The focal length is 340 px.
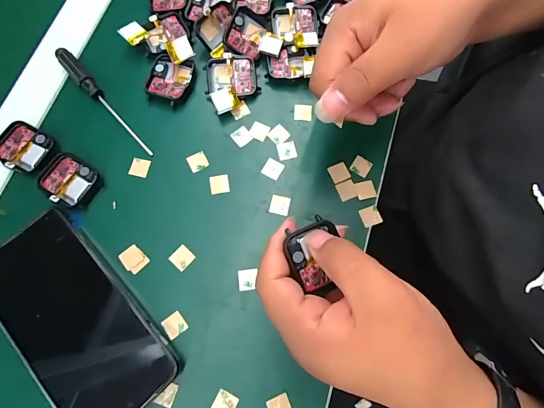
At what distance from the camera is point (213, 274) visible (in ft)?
0.881

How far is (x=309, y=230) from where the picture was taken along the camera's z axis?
21.8 cm

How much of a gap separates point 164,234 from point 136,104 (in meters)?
0.123

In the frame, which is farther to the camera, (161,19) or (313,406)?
(161,19)

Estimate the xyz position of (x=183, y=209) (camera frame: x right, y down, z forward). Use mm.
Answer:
(-73, 5, 281)

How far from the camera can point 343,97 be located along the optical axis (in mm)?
197

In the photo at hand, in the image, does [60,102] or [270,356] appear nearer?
[270,356]

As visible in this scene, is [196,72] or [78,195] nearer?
[78,195]

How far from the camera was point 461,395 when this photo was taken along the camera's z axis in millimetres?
176

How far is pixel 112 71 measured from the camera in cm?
31.2

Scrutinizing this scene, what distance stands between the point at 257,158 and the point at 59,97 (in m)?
0.185

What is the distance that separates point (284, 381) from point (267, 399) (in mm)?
17

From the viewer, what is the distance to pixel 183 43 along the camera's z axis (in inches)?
11.77

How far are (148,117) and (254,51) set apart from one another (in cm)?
11.4

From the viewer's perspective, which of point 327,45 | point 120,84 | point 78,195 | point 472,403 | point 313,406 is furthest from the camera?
point 120,84

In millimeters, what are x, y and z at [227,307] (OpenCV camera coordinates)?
(-33, 78, 262)

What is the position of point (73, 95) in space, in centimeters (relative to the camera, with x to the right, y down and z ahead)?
(-17.6, -9.7, 30.3)

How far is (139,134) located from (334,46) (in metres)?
0.181

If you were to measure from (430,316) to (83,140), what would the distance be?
11.44 inches

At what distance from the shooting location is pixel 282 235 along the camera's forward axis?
0.703ft

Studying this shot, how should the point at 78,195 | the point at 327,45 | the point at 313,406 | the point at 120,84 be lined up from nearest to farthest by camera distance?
the point at 327,45
the point at 313,406
the point at 78,195
the point at 120,84

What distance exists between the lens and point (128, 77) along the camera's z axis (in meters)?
0.312

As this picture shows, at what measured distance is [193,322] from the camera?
26.1 cm
